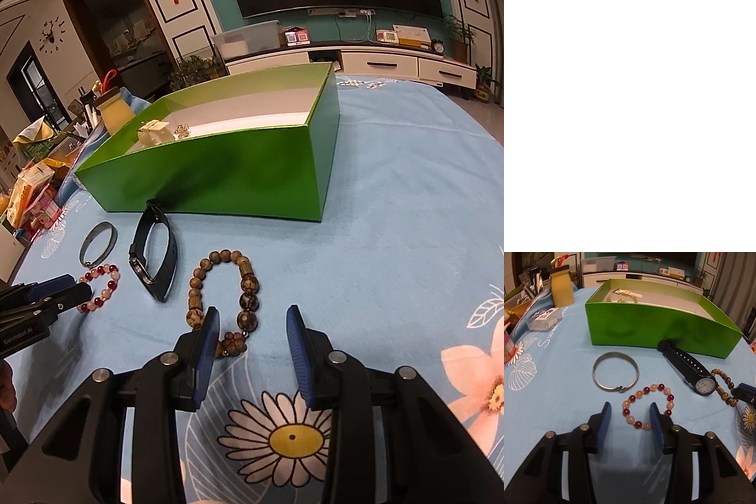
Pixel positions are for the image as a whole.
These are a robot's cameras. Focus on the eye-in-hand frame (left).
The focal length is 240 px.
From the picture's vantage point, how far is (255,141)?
0.126 m

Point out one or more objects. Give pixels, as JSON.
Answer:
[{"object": "brown wooden bead bracelet", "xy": [222, 299]}]

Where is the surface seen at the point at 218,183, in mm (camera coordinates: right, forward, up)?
(-25, 166, 50)

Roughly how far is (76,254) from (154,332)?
0.189 metres

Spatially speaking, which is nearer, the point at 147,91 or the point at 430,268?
the point at 430,268

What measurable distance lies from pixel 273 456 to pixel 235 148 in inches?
6.81

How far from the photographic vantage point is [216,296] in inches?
6.05

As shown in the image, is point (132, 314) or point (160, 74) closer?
point (132, 314)

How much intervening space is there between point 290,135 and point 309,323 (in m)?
0.103

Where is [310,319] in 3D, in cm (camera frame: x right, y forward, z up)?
(3.2, 12.7, -3.8)

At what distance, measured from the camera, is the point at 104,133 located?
15.84 inches

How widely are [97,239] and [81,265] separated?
0.037 meters

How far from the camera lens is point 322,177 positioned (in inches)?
5.94

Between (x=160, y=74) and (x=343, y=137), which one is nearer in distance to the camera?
(x=343, y=137)

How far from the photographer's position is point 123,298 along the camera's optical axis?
0.176 metres

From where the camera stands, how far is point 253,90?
10.76 inches

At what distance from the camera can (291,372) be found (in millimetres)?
112

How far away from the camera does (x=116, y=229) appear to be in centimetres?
24.2
